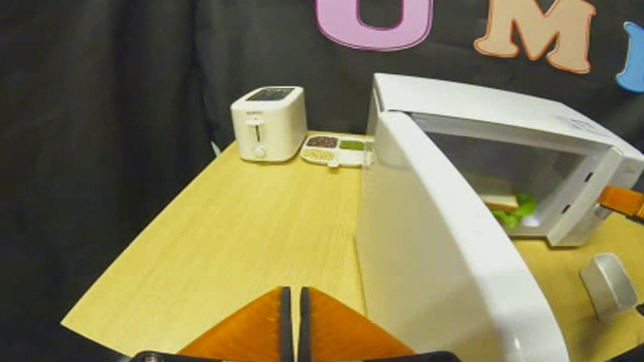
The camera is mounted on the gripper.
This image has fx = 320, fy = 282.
Range to pixel column 181, row 218? Reply in plain English. -> I'd say 455mm.
Which of pixel column 343, row 134 or pixel column 470, row 217 is the shorter distance from the camera? Reply in plain English. -> Pixel column 470, row 217, by the look of it.
How far does pixel column 53, row 229 lie from the point of view of this shot? Reply in plain English. -> Approximately 408mm.
please estimate depth for pixel column 334, row 255
Reply in plain English. -> Roughly 412mm from the viewpoint.
